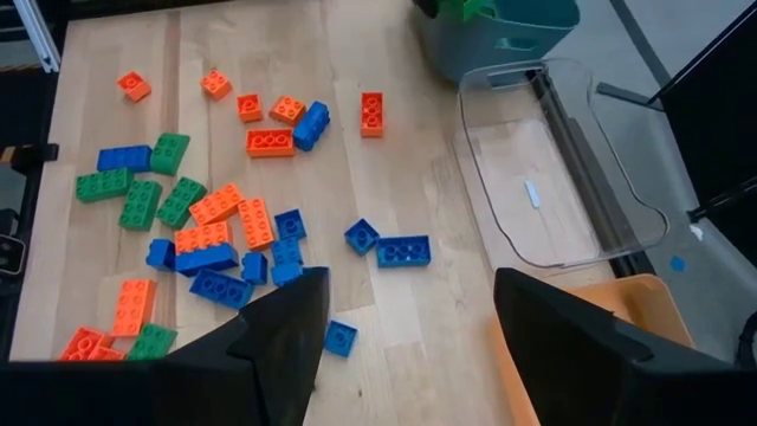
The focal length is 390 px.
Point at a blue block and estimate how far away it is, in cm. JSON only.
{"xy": [400, 250], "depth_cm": 47.4}
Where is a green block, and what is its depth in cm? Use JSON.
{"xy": [172, 143], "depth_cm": 52.2}
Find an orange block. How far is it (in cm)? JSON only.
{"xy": [137, 289], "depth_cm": 44.3}
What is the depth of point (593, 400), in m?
0.067
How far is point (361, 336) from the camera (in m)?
0.445
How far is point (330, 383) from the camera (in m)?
0.424
